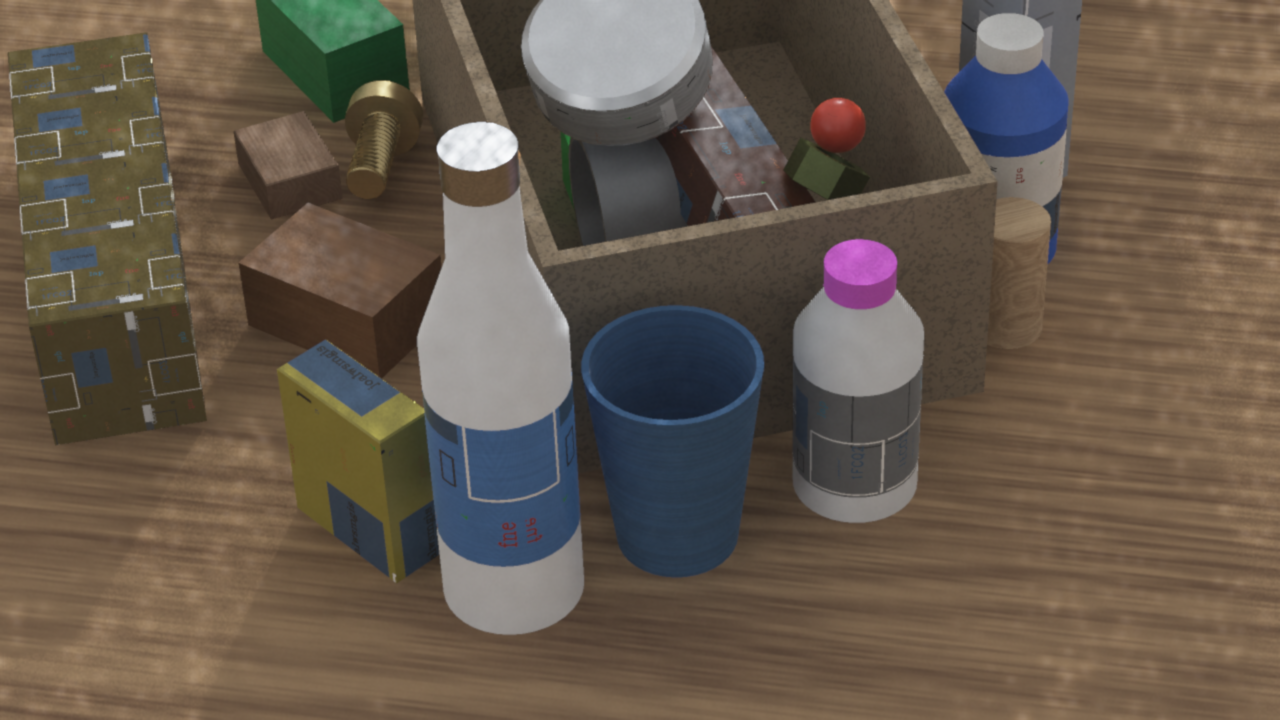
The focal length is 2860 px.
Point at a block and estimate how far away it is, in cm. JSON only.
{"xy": [288, 164], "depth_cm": 141.1}
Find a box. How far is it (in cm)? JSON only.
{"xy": [360, 459], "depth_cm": 118.5}
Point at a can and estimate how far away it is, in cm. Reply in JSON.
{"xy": [617, 66], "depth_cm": 129.0}
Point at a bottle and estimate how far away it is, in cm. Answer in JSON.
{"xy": [857, 389], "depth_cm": 118.8}
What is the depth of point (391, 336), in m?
1.315
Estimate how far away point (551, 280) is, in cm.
119.3
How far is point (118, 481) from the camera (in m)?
1.273
